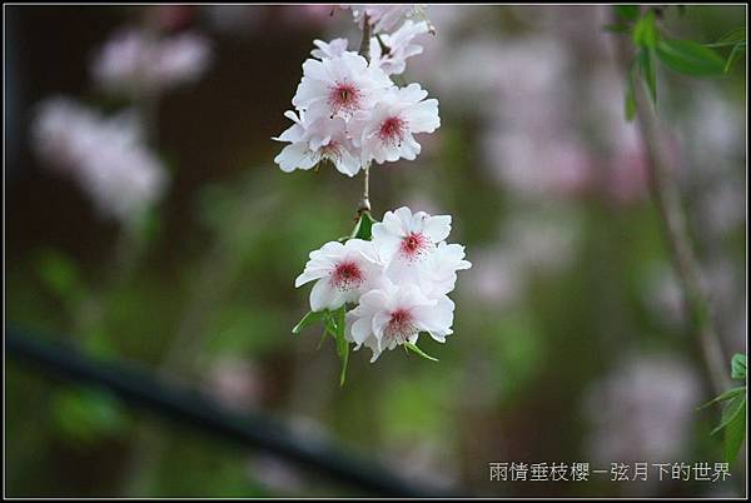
How wide is the hanging flower cluster at (357,137), for grasping purposes, in inches?
~2.6 inches.
What's the minimum gripper opening that fits around the white cherry blossom cluster at (389,280), in inches?
~2.5 inches.
How far is the drooping branch at (677,232) from where the picture was taken, in inches?
~30.8 inches.
Roughly how far is the hanging flower cluster at (357,137) from the white cherry blossom cluster at (389,280) in the actual scene, in inches?
~2.3 inches.
